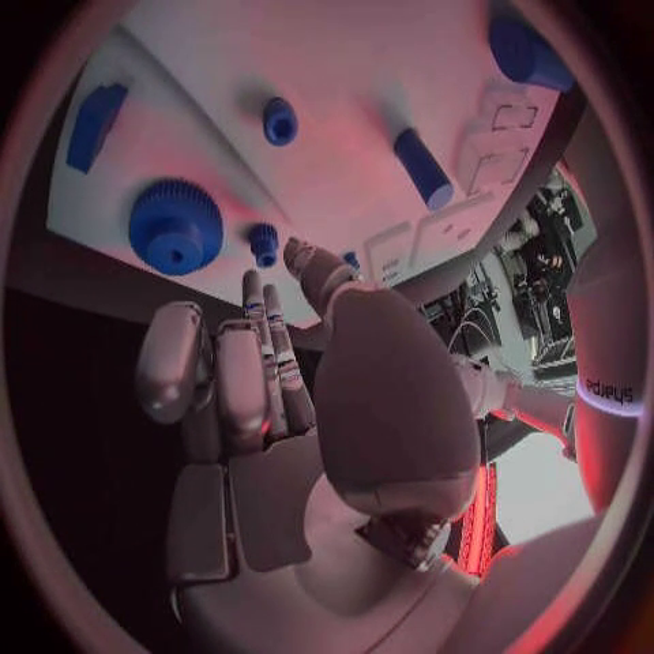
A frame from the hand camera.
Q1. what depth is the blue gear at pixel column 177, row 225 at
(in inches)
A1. ~2.9in

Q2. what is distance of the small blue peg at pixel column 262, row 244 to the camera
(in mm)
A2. ~116mm

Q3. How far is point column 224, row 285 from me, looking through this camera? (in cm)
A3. ~16.7cm

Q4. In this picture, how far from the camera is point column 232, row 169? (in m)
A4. ~0.079m

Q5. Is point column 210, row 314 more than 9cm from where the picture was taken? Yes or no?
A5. Yes

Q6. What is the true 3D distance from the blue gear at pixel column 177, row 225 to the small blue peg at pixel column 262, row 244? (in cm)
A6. ~5.6cm

